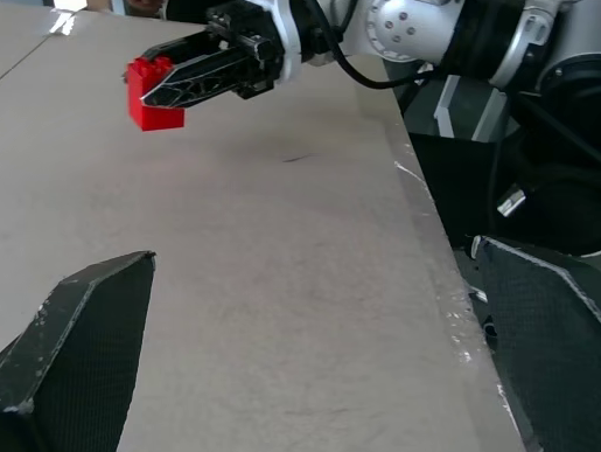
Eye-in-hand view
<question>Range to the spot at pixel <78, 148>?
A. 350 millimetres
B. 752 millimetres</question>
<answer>A</answer>
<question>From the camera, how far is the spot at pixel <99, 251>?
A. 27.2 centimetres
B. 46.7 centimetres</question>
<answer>A</answer>
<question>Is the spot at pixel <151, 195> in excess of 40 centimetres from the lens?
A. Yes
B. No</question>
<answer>B</answer>
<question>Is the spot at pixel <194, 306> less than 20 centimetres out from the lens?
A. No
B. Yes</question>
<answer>A</answer>
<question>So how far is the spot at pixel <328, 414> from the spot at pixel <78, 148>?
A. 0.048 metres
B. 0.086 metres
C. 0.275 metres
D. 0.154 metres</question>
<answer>C</answer>
